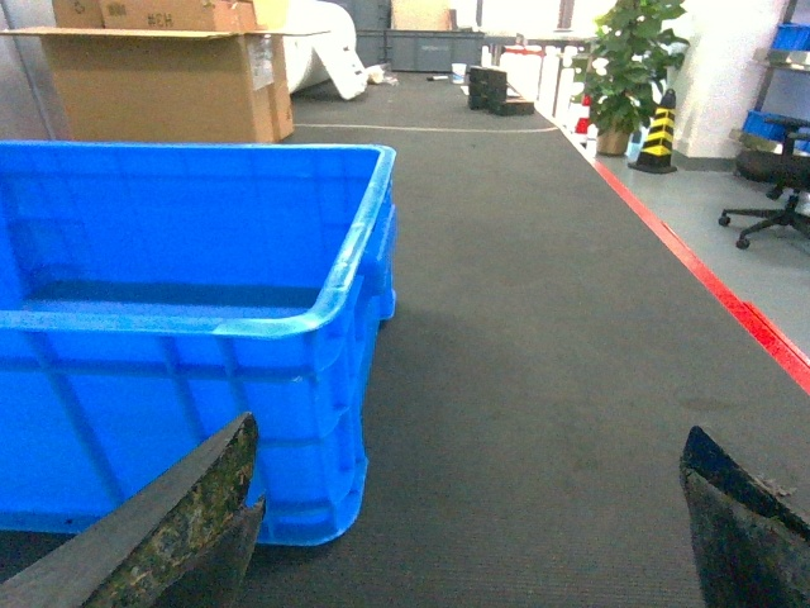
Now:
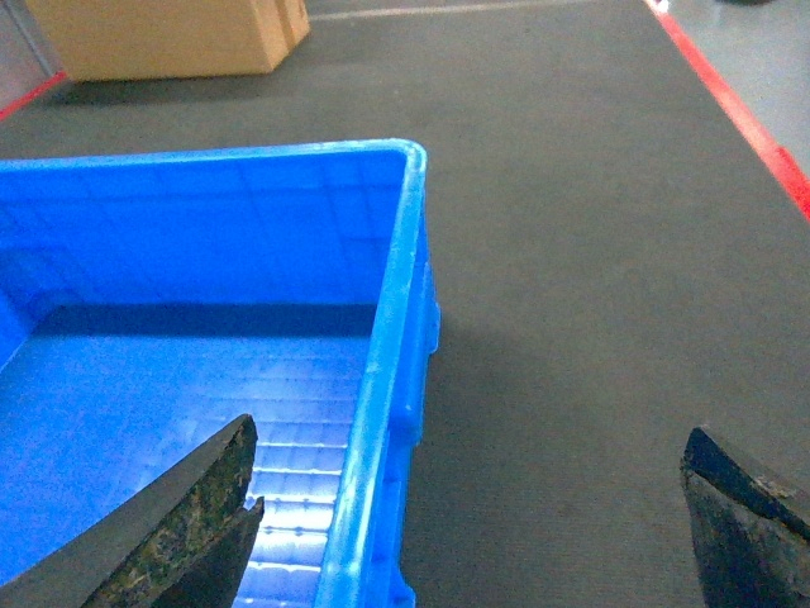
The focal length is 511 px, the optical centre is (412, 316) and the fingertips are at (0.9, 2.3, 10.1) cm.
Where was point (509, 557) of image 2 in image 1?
[447, 443]
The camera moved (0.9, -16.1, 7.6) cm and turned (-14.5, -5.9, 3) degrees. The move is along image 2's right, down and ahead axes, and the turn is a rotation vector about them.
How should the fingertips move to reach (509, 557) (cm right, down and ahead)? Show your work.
In image 1: (447, 443)
Lens distortion: small
With the camera's turn undone = (447, 443) rotated by (14.5, 5.9, -3) degrees = (502, 309)
Parallax in y = 309 − 557 = -248 px
Pixels from centre = 309 − 316 = -7 px
Depth = (focal length × move down − pixels from centre × move ahead) / parallax = (511 × (-16.1) − (-7) × 7.6) / (-248) = (-8227.1 − (-53.2)) / (-248) = -8173.9 / (-248) = 33.0 cm
Right of the camera = (x − centre x) × depth / focal length = (509 − 412) × 33.0 / 511 = 6.3 cm
Down from the camera = (y − centre y) × depth / focal length = (557 − 316) × 33.0 / 511 = 15.6 cm
From the fingertips = (right, down, depth) − fingertips = (6.3, 15.6, 33.0) − (0.9, 2.3, 10.1) = (5.4, 13.3, 22.9) cm
If I closed now, would that point be between the fingertips? no
